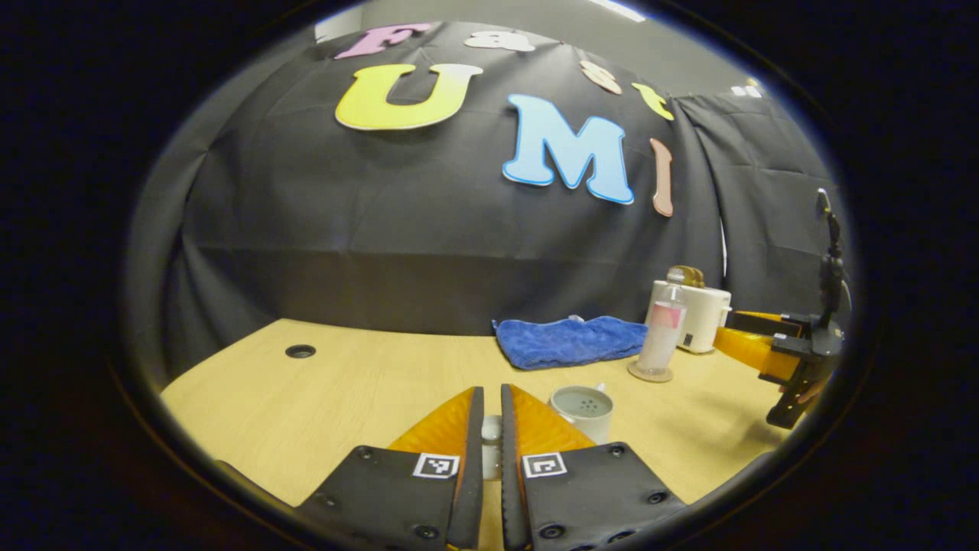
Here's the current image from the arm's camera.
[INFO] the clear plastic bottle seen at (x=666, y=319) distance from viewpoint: 12.8 inches
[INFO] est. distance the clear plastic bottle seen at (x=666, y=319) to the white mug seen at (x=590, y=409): 9.8 inches
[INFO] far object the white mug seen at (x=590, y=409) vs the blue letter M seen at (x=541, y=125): The blue letter M
